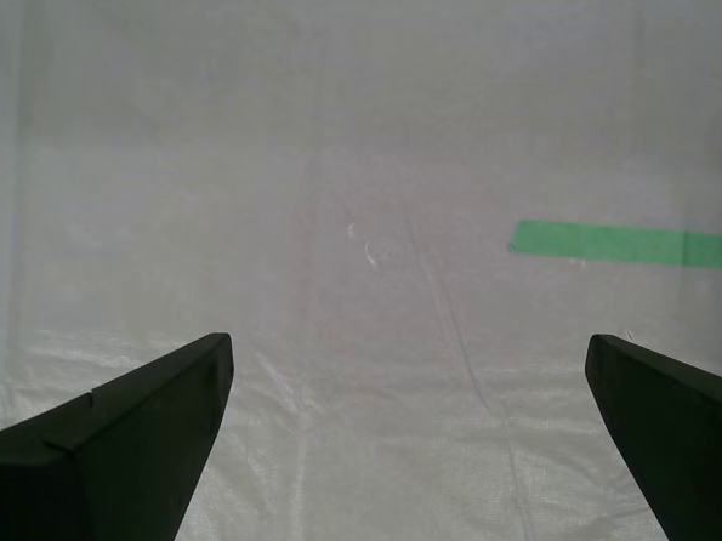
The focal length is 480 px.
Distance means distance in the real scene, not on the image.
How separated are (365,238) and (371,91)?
84 mm

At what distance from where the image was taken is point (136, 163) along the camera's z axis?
27.9 cm

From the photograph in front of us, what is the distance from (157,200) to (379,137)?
134mm

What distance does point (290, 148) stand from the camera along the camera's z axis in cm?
27.3

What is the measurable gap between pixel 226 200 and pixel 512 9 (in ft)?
0.64

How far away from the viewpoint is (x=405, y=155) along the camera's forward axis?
26.8cm

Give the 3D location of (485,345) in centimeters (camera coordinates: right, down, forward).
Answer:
(7.0, 4.2, 26.4)

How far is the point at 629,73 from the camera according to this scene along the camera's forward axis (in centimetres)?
26.1

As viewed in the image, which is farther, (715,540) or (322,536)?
(322,536)

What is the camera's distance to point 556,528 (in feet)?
0.86

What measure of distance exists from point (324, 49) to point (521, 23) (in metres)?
0.11

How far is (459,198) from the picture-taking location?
0.27 m

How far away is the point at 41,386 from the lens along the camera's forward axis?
0.28 metres

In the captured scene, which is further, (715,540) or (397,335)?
(397,335)

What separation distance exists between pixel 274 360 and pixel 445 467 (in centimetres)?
11.3

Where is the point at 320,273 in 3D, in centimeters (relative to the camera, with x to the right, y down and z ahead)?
(-2.3, 0.2, 27.0)

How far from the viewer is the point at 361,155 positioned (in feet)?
0.89

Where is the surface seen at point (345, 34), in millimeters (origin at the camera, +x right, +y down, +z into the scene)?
(-9, -135, 272)

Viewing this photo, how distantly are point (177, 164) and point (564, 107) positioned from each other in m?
0.22

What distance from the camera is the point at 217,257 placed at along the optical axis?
27.5 centimetres
